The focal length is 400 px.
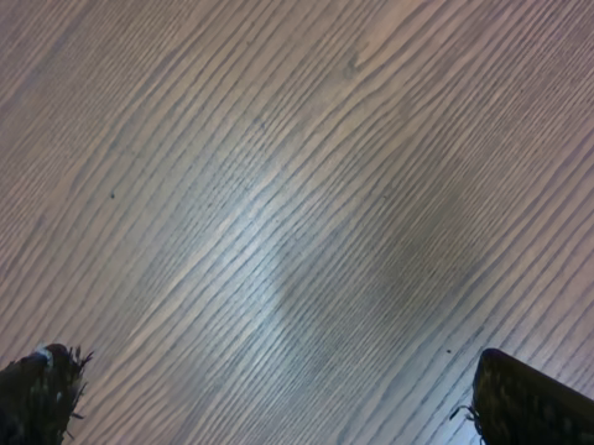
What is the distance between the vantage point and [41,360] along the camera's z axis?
7.9 centimetres

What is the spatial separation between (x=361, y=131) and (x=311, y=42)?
0.082m

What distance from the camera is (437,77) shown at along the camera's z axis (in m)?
0.306

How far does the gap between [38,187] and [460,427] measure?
1.226ft

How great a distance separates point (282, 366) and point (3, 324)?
0.230 metres

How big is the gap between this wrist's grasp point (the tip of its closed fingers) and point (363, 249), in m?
0.214

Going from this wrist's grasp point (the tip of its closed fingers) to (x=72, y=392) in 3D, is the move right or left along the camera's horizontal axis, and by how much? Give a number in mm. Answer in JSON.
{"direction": "left", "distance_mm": 49}

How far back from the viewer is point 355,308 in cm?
29.9

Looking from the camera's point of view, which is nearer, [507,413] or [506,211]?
[507,413]

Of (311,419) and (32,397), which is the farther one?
(311,419)

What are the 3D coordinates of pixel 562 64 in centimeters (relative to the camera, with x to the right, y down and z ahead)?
(19.6, -11.7, 30.1)

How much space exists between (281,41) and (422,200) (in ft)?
0.543

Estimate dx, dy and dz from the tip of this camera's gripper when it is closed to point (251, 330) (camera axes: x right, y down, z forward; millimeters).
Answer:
(-30, 47, 208)

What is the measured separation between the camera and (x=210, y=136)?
0.314 meters

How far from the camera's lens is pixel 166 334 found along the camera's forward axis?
0.306 m

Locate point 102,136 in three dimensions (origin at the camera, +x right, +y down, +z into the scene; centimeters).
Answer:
(-15.9, -7.0, 31.9)

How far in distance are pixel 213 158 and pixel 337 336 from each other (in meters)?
0.165

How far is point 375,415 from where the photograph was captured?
0.294m

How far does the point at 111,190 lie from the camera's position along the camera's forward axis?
0.316 meters

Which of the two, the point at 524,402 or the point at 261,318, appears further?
the point at 261,318

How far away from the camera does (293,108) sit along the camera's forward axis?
311 mm

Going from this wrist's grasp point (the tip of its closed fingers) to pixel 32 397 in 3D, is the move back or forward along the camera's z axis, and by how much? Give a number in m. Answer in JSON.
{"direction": "back", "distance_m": 0.020}

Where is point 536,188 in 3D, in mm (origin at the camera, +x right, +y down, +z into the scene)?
(174, -25, 297)

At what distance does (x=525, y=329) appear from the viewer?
0.291 meters

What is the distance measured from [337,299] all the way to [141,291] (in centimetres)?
15.2
